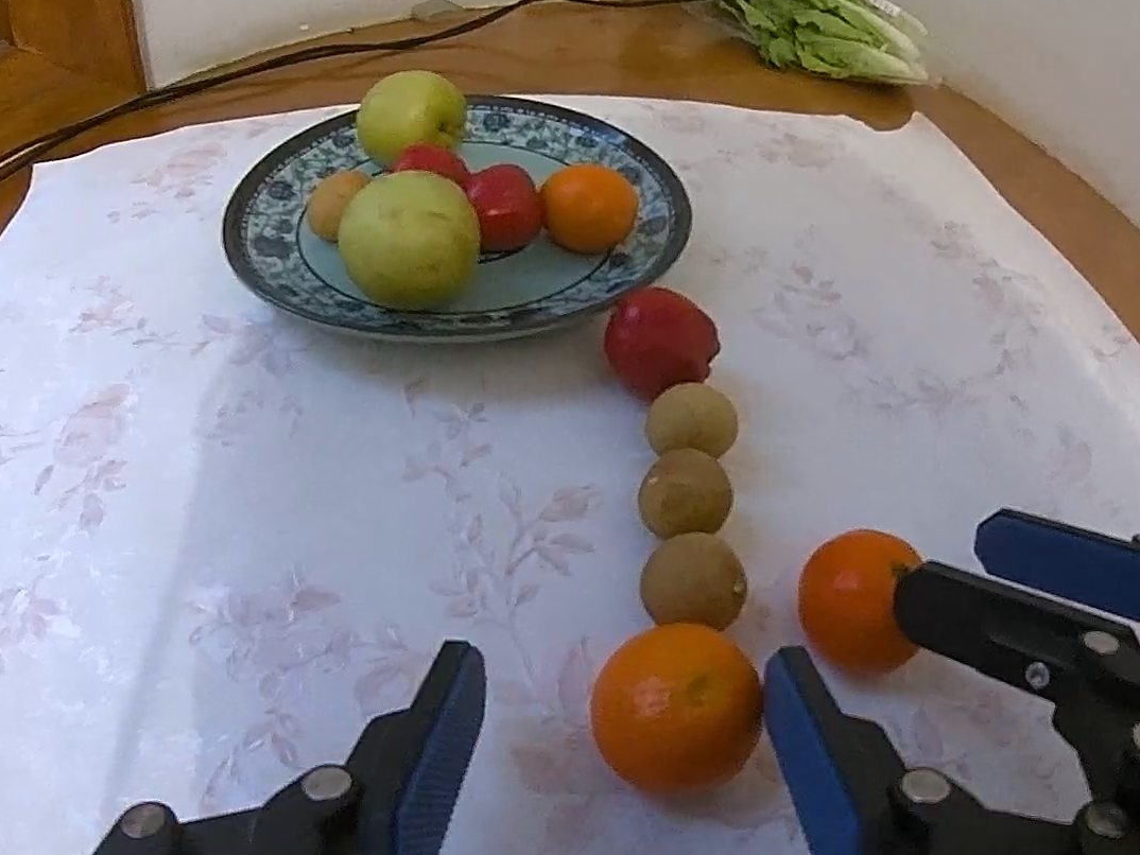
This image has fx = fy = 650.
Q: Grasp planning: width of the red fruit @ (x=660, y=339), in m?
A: 0.032 m
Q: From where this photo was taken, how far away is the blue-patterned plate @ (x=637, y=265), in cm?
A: 21.6 cm
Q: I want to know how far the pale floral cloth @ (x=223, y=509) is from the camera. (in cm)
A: 14.9 cm
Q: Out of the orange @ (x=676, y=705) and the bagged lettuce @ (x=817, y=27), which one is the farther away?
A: The bagged lettuce
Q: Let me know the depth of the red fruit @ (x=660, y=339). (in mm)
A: 176 mm
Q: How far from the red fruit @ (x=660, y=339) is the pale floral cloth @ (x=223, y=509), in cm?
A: 12.7 cm
